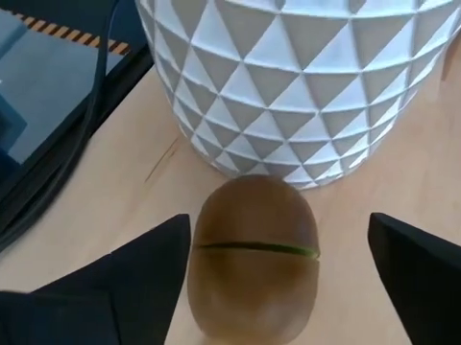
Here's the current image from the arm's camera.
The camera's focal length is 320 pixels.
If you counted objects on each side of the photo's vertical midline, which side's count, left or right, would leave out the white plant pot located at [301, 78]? left
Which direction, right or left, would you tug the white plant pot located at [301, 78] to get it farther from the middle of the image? right
